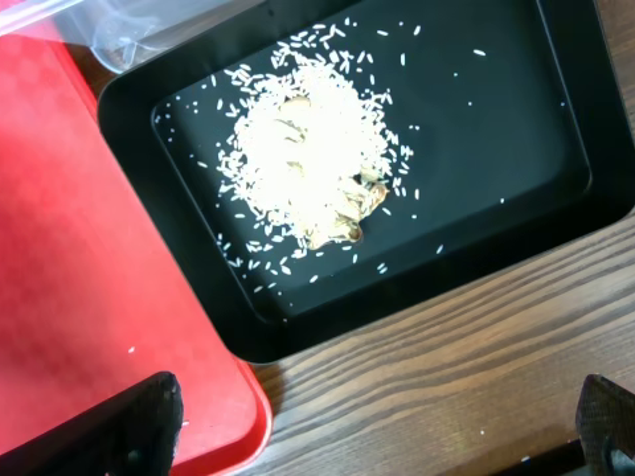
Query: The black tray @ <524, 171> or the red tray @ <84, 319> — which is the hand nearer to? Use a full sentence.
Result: Comparing distances from the fingertips to the black tray @ <524, 171> and to the red tray @ <84, 319>, the shorter one belongs to the black tray.
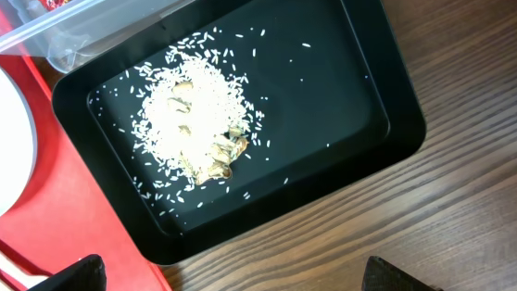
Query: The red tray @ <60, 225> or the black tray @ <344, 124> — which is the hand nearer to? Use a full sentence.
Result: Comparing distances from the fingertips to the red tray @ <60, 225> and to the black tray @ <344, 124>, the shorter one belongs to the black tray.
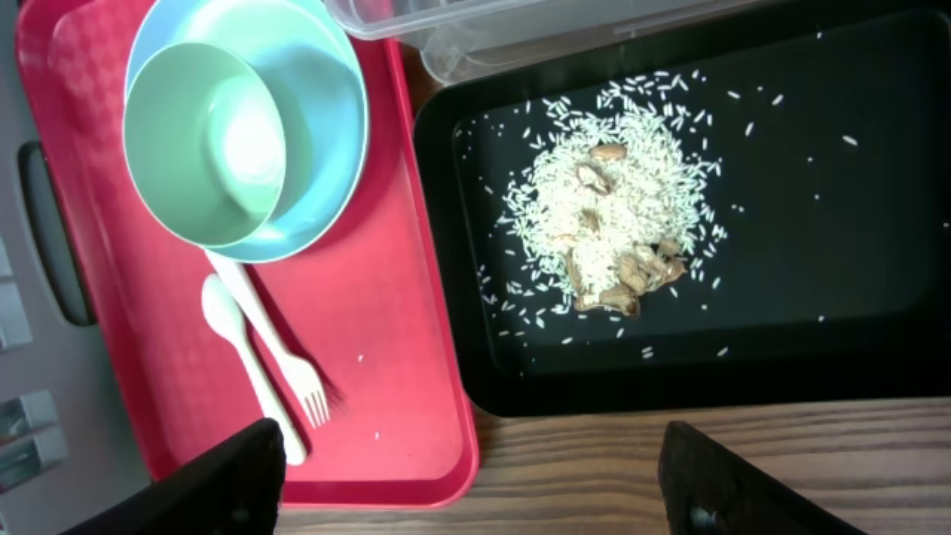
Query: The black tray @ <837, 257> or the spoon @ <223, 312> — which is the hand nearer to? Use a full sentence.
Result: Comparing distances from the fingertips to the black tray @ <837, 257> and to the spoon, the shorter one belongs to the black tray.
